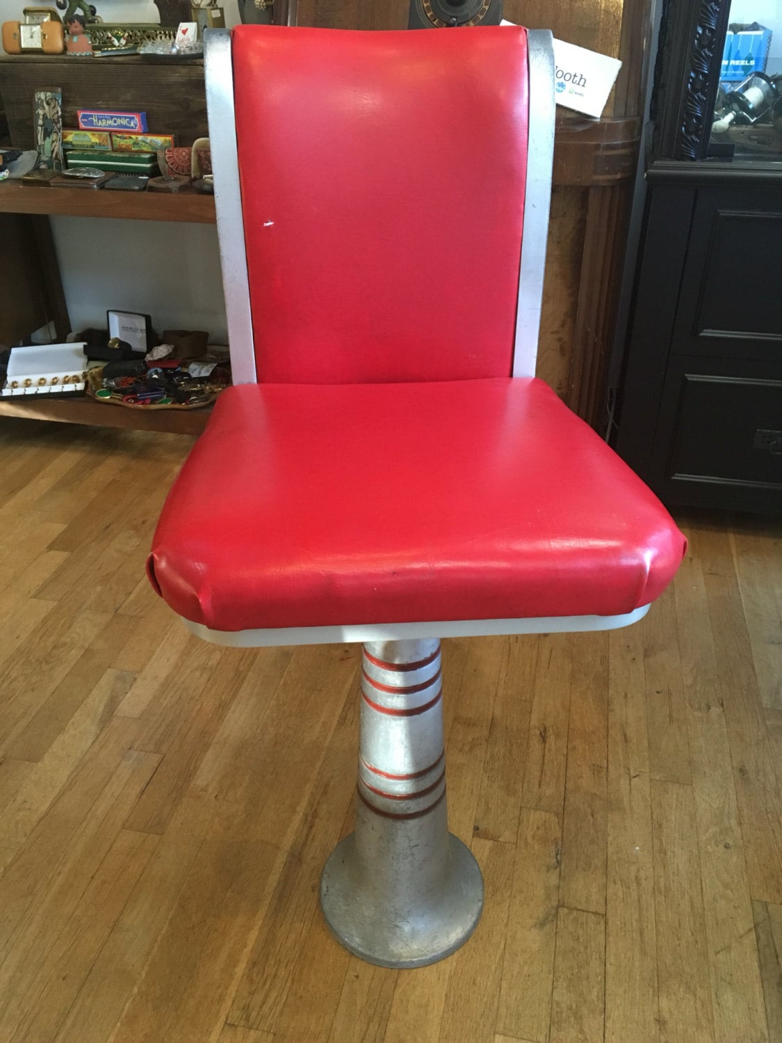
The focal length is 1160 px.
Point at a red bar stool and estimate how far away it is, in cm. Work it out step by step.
Position in the image: (396, 421)
Edge pixels: (375, 33), (425, 961)
Span in the image = sqrt((425 - 375)**2 + (961 - 33)**2) = 929 px
Physical span ~ 94.3 cm
Depth = focal length * physical span / span in the image = 1160 * 94.3 / 929 = 117.7 cm
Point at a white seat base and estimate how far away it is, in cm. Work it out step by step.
Position in the image: (409, 630)
Edge pixels: (196, 634), (642, 617)
Span in the image = sqrt((642 - 196)**2 + (634 - 617)**2) = 446 px
Physical span ~ 38.3 cm
Depth = focal length * physical span / span in the image = 1160 * 38.3 / 446 = 99.6 cm
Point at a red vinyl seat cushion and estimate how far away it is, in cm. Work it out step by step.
Position in the image: (406, 511)
Edge pixels: (165, 507), (665, 511)
Span in the image = sqrt((665 - 165)**2 + (511 - 507)**2) = 500 px
Physical span ~ 42.7 cm
Depth = focal length * physical span / span in the image = 1160 * 42.7 / 500 = 99.1 cm
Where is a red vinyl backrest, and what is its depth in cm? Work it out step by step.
Position in the image: (383, 200)
Edge pixels: (377, 35), (386, 379)
Span in the image = sqrt((386 - 377)**2 + (379 - 35)**2) = 344 px
Physical span ~ 35.6 cm
Depth = focal length * physical span / span in the image = 1160 * 35.6 / 344 = 120.0 cm
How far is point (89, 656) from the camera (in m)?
1.737
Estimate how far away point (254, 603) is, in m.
0.948
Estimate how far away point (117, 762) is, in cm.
154.0
